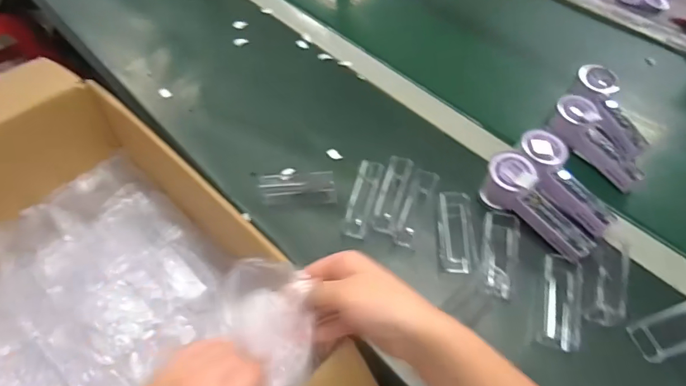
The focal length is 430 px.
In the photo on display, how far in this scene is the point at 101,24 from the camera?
80.9 cm

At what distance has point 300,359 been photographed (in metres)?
0.333

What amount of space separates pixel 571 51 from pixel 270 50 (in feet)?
1.804

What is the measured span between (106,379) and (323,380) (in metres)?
0.292

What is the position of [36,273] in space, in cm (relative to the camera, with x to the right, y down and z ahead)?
(-41.2, 10.8, 58.0)

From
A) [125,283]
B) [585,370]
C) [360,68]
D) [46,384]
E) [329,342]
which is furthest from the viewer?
[360,68]

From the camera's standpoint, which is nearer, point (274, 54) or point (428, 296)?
point (428, 296)

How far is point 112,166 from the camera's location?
2.303ft

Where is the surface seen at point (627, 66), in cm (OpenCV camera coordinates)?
(50.8, -22.6, 77.1)

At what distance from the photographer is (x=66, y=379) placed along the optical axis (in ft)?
1.654

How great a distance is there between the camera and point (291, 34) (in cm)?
77.7

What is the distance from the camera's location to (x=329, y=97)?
0.677m

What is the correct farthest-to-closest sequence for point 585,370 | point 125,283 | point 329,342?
point 125,283 → point 585,370 → point 329,342

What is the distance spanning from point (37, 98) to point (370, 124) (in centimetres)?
50.7

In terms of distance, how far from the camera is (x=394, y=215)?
21.37 inches

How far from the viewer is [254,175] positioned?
605 mm

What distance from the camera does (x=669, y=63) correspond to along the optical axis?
75.2 cm

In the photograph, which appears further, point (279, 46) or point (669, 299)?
point (279, 46)

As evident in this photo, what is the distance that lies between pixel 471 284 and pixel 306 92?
0.385 metres

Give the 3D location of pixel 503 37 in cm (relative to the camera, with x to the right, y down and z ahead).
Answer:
(32.0, -31.0, 86.6)

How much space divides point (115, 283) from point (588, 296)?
58.0 cm

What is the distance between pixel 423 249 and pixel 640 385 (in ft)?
0.835

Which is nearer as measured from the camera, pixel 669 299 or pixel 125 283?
pixel 669 299
